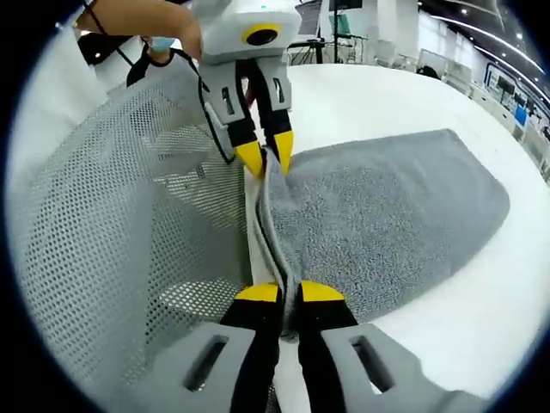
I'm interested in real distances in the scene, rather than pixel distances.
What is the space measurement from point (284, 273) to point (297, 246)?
0.032 meters

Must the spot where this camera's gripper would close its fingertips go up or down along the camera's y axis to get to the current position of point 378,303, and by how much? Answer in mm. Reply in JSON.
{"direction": "down", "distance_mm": 19}

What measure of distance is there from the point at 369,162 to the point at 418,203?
0.236 feet

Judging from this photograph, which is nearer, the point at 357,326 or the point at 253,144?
the point at 357,326

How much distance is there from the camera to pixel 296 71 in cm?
54.4

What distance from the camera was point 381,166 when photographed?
181mm

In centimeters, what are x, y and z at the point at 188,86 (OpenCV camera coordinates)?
(-14.4, -17.3, 20.6)

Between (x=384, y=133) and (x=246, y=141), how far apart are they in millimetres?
214

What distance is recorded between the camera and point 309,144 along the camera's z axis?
9.31 inches

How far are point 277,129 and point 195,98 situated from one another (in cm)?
15.3

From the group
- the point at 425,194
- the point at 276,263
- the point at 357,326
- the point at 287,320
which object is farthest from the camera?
the point at 425,194

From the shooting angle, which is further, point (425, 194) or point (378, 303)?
point (425, 194)

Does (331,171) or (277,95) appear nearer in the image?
(277,95)

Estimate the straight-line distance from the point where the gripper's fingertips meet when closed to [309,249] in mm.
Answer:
22

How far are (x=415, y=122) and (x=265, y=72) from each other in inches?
11.79

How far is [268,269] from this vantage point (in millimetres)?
136

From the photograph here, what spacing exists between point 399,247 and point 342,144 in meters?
0.140

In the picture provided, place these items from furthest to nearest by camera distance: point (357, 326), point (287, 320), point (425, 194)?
point (425, 194), point (287, 320), point (357, 326)

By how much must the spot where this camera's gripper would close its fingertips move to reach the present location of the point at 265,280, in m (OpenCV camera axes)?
(-0.027, 0.008, 0.007)

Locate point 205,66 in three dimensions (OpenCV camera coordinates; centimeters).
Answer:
(-7.1, -12.2, 12.0)

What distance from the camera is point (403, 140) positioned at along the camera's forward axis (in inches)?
8.13

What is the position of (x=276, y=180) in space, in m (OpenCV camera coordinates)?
(-0.008, -0.020, 0.173)

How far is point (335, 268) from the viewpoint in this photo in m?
0.127

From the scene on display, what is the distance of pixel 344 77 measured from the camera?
457 millimetres

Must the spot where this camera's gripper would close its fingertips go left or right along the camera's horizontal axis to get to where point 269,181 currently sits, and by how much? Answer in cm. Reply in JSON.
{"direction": "left", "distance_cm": 2.5}

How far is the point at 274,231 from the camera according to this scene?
131 millimetres

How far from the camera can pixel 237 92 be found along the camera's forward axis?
14.4 cm
